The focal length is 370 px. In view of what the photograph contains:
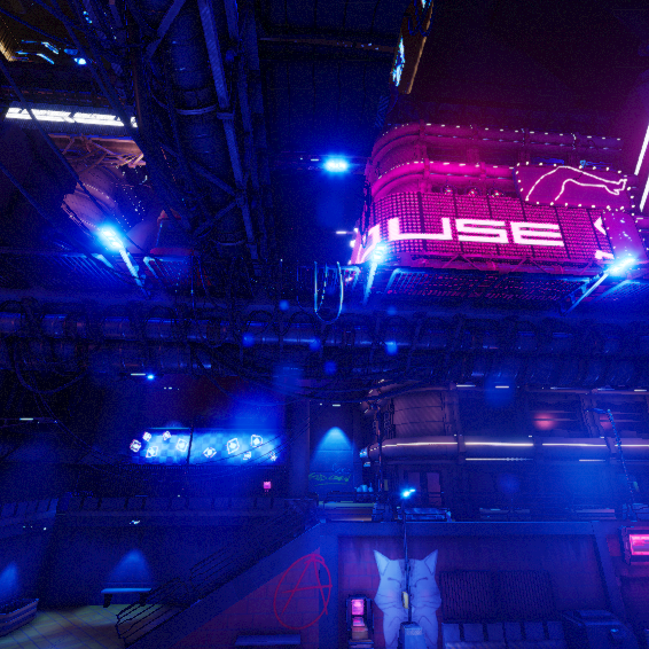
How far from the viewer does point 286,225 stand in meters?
19.6

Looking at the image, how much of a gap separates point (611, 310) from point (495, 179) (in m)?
22.8

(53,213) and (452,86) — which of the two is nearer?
(53,213)

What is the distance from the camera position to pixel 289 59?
11.4m

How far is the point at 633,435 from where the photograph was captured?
2497cm

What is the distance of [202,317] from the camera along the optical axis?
14.1 metres

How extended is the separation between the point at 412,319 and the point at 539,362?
5.88 m

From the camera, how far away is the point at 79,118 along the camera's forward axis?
131 feet

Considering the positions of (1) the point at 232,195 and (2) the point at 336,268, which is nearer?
(1) the point at 232,195

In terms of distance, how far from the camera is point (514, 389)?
25.1 meters

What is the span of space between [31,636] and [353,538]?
1449cm

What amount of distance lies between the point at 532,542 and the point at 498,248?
19.9 meters

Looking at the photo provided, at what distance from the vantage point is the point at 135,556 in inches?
821

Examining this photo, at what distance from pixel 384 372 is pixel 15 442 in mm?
19471

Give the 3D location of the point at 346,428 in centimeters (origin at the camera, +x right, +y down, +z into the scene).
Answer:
(228, 1045, 3690)

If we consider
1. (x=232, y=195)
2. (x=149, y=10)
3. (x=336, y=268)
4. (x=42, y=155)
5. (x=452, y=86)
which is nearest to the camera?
(x=149, y=10)

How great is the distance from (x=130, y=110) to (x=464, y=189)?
29.5 metres

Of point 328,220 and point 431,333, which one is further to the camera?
point 328,220

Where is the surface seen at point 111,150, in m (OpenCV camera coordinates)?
(-23.50, -19.21, 40.93)

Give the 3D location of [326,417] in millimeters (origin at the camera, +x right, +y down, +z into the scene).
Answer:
(204, 9466, 37154)

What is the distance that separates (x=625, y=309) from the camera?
45.0ft

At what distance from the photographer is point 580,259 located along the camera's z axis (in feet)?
92.6

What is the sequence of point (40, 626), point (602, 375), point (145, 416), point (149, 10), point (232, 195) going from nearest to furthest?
point (149, 10)
point (232, 195)
point (602, 375)
point (40, 626)
point (145, 416)
